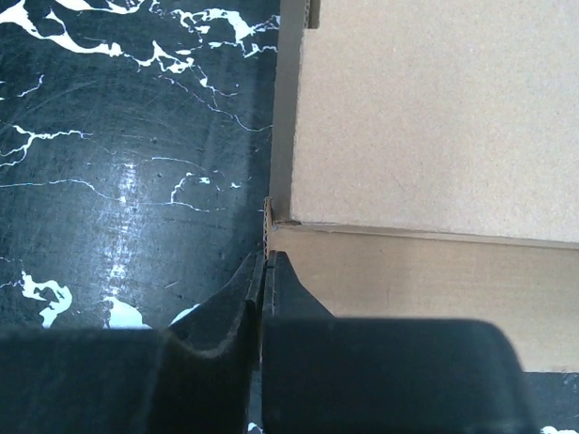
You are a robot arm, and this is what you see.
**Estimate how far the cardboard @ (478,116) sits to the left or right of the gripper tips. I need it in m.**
I'd say 0.072 meters right.

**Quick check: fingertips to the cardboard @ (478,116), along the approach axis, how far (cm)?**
I'd say 2.7 centimeters.

